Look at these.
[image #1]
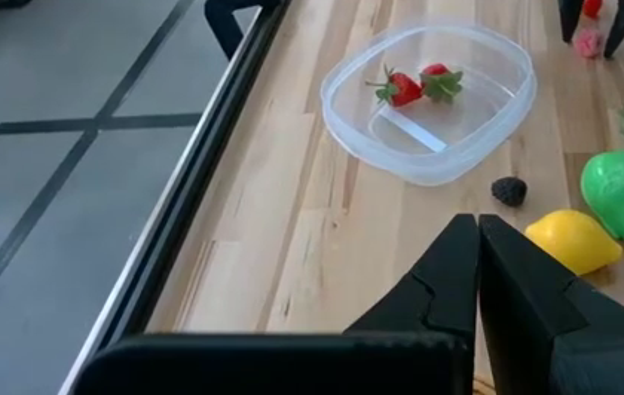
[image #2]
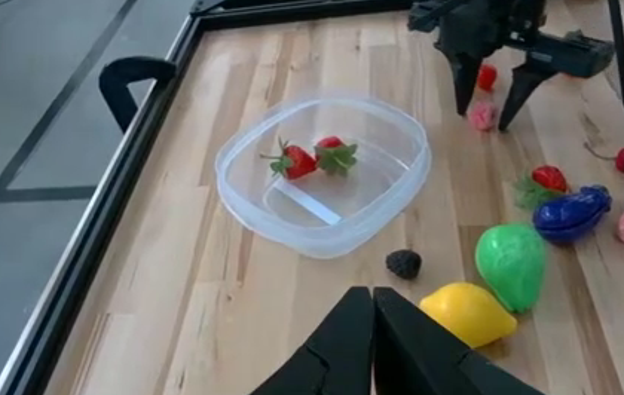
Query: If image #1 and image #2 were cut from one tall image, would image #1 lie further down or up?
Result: Down
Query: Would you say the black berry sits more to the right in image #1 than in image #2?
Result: Yes
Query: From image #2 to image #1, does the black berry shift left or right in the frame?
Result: Right
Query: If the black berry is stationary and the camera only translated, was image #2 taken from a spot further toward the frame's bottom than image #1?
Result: No
